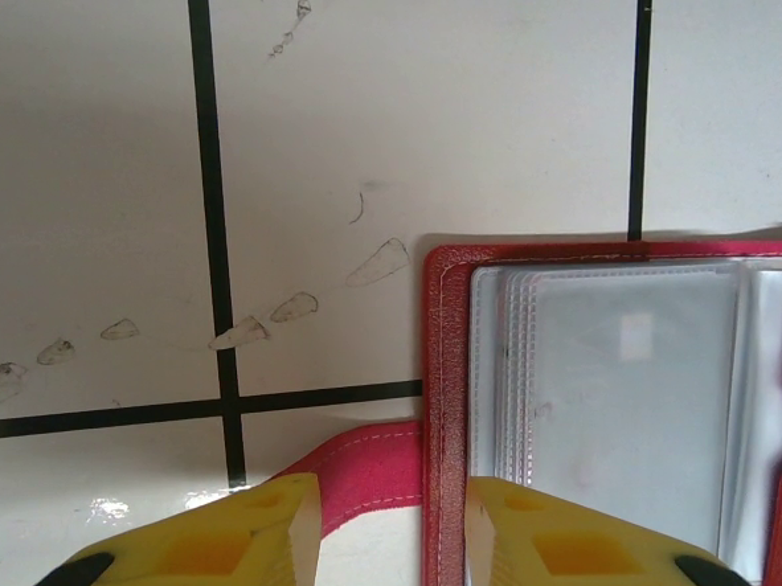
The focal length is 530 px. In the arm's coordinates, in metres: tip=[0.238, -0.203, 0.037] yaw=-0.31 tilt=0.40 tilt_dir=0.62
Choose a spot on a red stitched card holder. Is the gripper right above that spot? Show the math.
Red stitched card holder: at (601, 296)
Spot straight below the gripper: (361, 440)
Offset right in the picture ~ 0.053 m
Offset up in the picture ~ 0.034 m
Picture right, in the arm's axes = (cos(yaw), sin(yaw)) = (cos(-0.31), sin(-0.31)) = (0.952, -0.305)
Picture up, in the arm's axes = (-sin(yaw), cos(yaw)) = (0.305, 0.952)
Move = offset right * picture right + offset up * picture up = 0.053 * (0.952, -0.305) + 0.034 * (0.305, 0.952) = (0.061, 0.016) m
Target = tip + move = (0.238, -0.203) + (0.061, 0.016) = (0.299, -0.187) m
Distance to move = sqrt(0.061**2 + 0.016**2) = 0.063 m
Lined up (within 0.02 m)? 0.063 >= 0.02, so no
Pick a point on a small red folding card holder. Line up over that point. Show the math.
Small red folding card holder: at (450, 266)
Spot straight below the gripper: (361, 440)
Offset right in the picture ~ 0.020 m
Offset up in the picture ~ 0.040 m
Picture right, in the arm's axes = (cos(yaw), sin(yaw)) = (cos(-0.31), sin(-0.31)) = (0.952, -0.305)
Picture up, in the arm's axes = (-sin(yaw), cos(yaw)) = (0.305, 0.952)
Move = offset right * picture right + offset up * picture up = 0.020 * (0.952, -0.305) + 0.040 * (0.305, 0.952) = (0.031, 0.032) m
Target = tip + move = (0.238, -0.203) + (0.031, 0.032) = (0.269, -0.171) m
Distance to move = sqrt(0.031**2 + 0.032**2) = 0.045 m
Lined up to begin with (within 0.02 m)? 0.045 >= 0.02, so no
